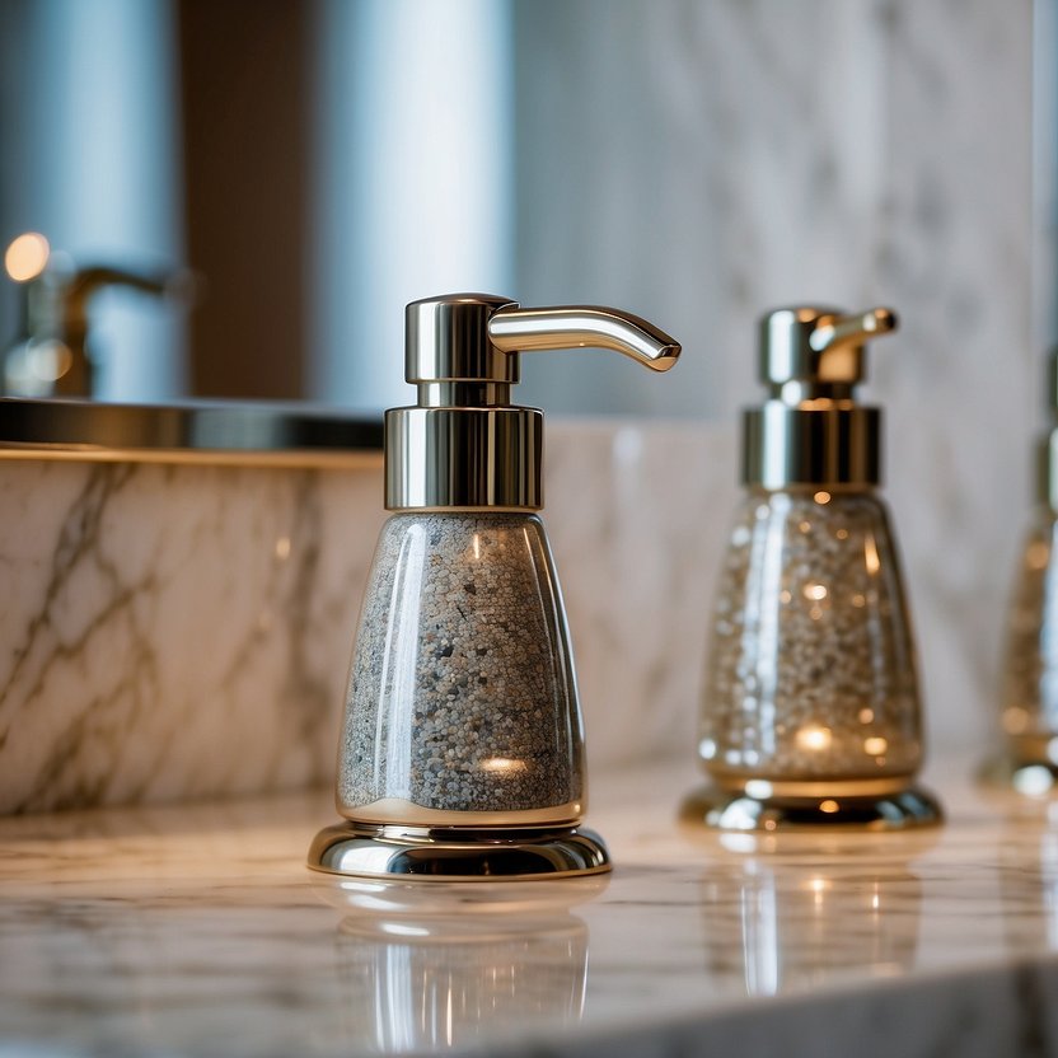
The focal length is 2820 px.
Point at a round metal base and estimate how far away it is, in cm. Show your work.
Position in the image: (457, 853)
Endpoints: (312, 850), (608, 856)
Span in the image = sqrt((608 - 312)**2 + (856 - 850)**2) = 296 px
Actual span ~ 8.4 cm
Depth = focal length * actual span / span in the image = 2820 * 8.4 / 296 = 80.0 cm
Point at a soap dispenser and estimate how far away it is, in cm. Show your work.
Position in the image: (468, 618)
Endpoints: (444, 874), (500, 299)
Span in the image = sqrt((500 - 444)**2 + (874 - 299)**2) = 578 px
Actual span ~ 16.3 cm
Depth = focal length * actual span / span in the image = 2820 * 16.3 / 578 = 79.5 cm
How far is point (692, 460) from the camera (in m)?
1.110
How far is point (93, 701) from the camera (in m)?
0.907
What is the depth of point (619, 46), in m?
1.201
